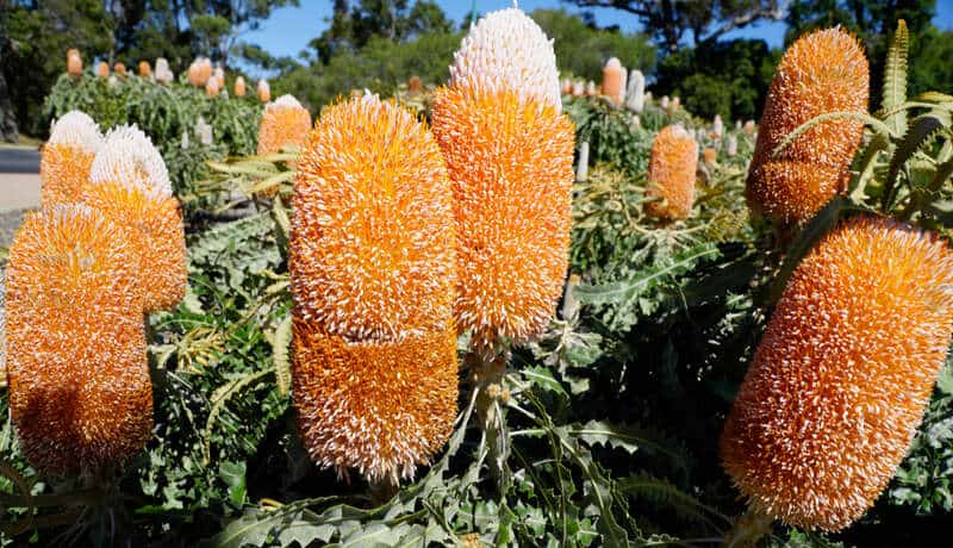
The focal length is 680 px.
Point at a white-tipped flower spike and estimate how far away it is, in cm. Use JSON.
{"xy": [508, 58], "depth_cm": 32.6}
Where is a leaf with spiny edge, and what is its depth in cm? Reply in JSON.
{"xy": [896, 79], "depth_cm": 44.0}
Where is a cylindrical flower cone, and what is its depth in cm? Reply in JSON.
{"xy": [374, 290], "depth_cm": 29.0}
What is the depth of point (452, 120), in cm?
33.2
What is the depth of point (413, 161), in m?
0.29
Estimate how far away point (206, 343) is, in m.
0.59
